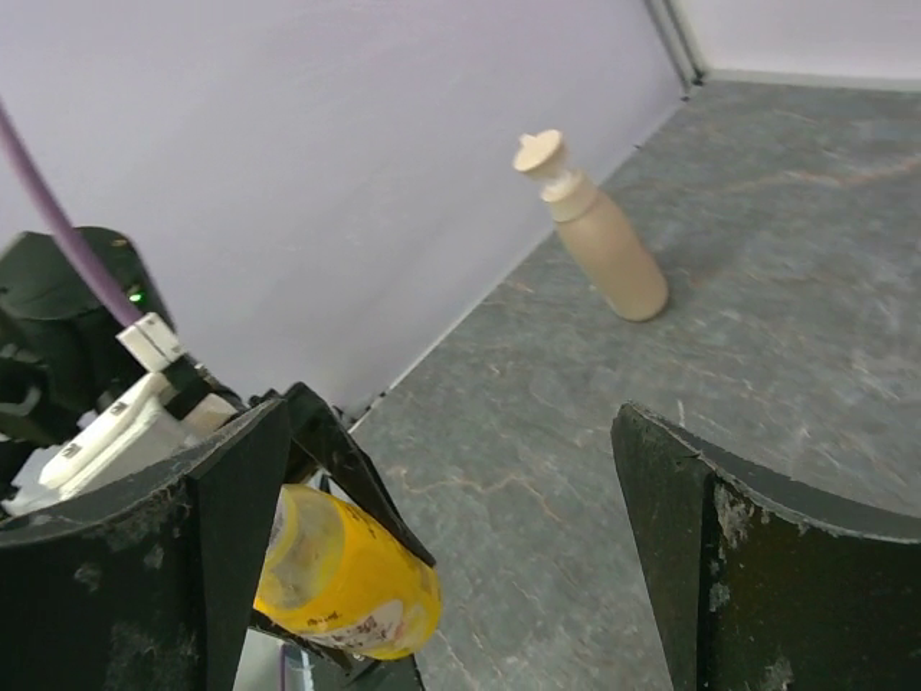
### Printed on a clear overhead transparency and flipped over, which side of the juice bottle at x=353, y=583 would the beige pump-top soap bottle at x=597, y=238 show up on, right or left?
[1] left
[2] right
1

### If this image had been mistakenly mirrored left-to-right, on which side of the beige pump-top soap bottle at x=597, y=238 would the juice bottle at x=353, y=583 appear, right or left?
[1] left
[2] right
2

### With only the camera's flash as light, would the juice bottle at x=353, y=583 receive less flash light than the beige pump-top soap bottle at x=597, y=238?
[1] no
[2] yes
1

